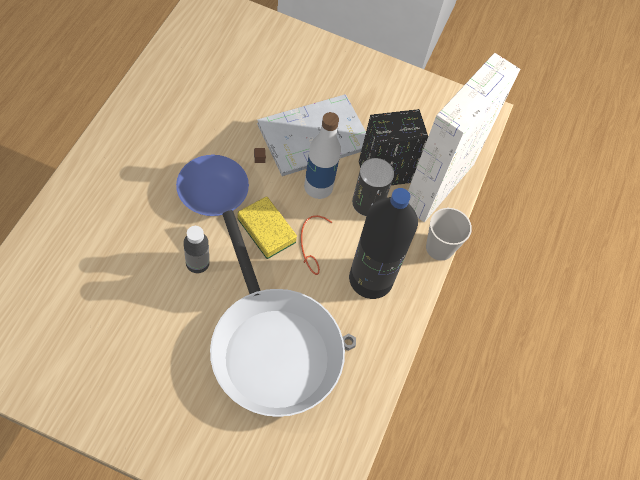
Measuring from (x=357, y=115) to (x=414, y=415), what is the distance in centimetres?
101.0

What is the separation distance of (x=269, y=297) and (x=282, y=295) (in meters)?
0.024

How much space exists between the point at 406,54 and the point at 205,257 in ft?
5.255

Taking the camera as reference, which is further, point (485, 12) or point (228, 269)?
point (485, 12)

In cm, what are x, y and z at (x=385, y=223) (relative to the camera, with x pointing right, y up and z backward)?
(10.8, 2.7, -130.3)

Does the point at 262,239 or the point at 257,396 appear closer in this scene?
the point at 257,396

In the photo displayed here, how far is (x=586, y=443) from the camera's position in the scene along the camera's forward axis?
7.667 feet

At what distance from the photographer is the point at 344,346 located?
1460 millimetres

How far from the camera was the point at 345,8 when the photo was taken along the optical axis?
9.036 ft

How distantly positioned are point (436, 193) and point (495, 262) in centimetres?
114.8

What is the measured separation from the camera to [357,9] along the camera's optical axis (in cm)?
273.5

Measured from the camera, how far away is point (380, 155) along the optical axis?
5.034ft

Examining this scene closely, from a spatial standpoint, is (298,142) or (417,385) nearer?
(298,142)

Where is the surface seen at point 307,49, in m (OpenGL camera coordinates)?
(-0.028, 0.434, -1.801)

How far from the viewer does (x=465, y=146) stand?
144.8 centimetres

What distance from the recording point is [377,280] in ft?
4.754

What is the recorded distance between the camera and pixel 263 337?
4.790 ft
